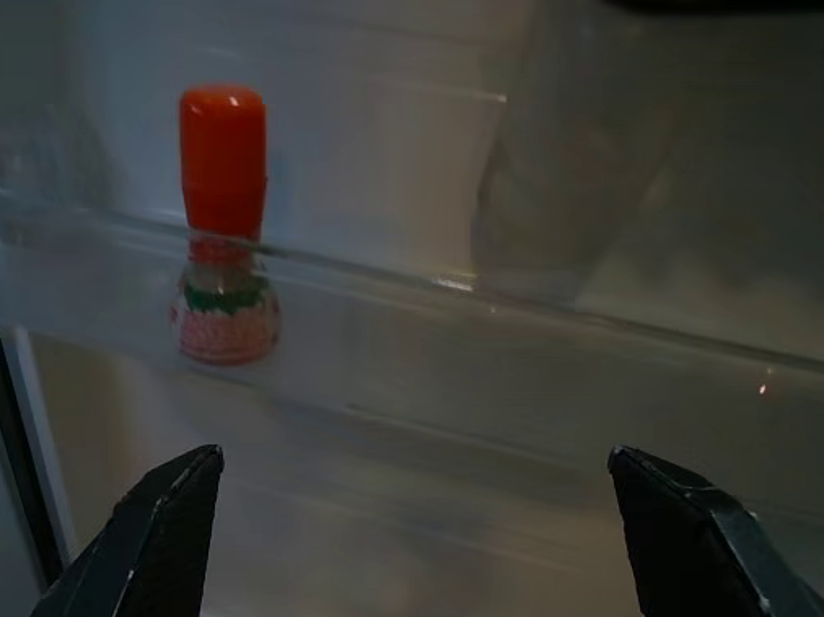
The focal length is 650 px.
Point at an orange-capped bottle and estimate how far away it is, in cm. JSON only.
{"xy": [227, 310], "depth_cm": 23.1}
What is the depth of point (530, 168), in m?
0.276
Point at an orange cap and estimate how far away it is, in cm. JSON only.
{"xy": [220, 114], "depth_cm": 19.7}
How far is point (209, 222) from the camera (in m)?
0.218
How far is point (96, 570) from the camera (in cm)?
7.3
